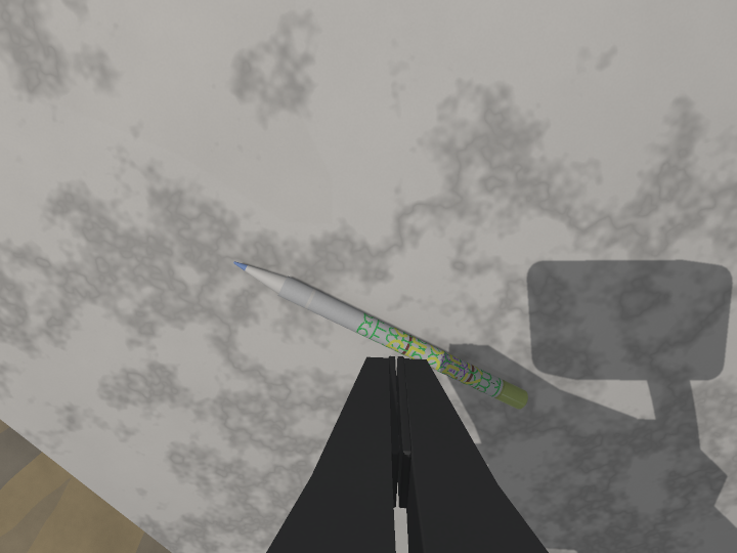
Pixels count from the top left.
> Distance of the pen at <389, 336> from the lens (cm)?
About 18.7 centimeters.
> how about the spot at pixel <526, 181>, is it farther than 30 centimeters from the camera
Nope.
> i need the depth for the spot at pixel <282, 139>
(in cm)
About 16.5 centimeters.
> For this image, is the camera closer to the spot at pixel <493, 44> or not, when compared with the spot at pixel <566, 491>?
Yep.
> What's the as-the-crow-flies distance from the spot at pixel <468, 295> to the pen at <389, 336> (cm)?
About 3.8 centimeters.
> how far away is the spot at pixel <279, 450> from the camera in this shot
(in cm)
About 22.6 centimeters.
